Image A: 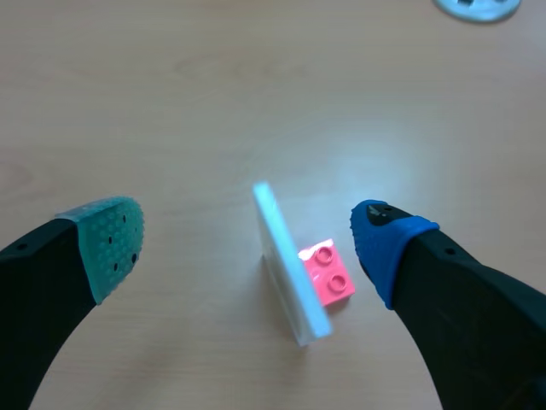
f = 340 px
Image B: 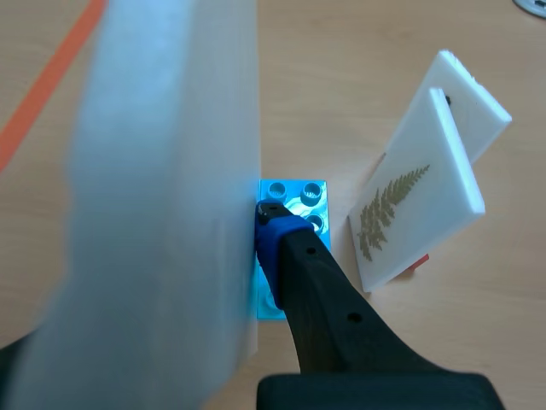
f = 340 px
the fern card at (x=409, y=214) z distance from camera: 15.4 cm
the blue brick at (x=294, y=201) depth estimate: 17.3 cm
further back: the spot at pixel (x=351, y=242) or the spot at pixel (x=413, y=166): the spot at pixel (x=351, y=242)
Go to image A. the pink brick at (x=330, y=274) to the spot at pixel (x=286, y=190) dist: 6.8 cm
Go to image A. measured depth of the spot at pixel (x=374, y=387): 18.4 cm
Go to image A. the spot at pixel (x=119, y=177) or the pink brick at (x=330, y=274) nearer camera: the pink brick at (x=330, y=274)
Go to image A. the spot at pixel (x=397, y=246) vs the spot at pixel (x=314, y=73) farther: the spot at pixel (x=314, y=73)
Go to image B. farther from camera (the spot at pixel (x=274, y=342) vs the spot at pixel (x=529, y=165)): the spot at pixel (x=529, y=165)
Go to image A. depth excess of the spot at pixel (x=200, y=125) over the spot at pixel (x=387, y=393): 7.3 cm
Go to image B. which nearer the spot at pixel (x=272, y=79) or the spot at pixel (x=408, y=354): the spot at pixel (x=408, y=354)
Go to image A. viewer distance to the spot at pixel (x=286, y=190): 23.5 cm
